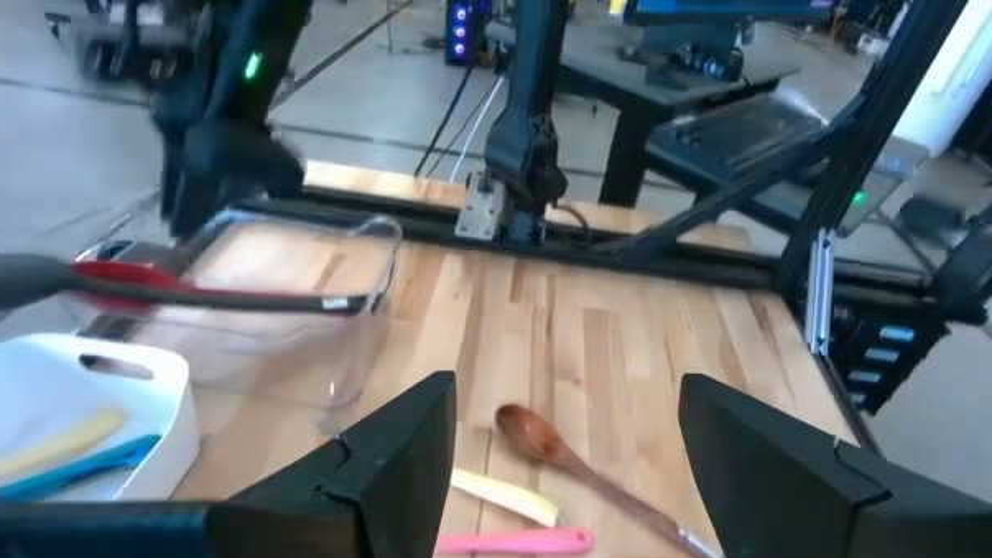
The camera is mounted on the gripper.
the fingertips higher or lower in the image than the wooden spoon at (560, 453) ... higher
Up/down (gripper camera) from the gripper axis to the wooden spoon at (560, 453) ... down
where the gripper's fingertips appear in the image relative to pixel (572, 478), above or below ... above
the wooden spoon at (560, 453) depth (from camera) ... 45.4 cm
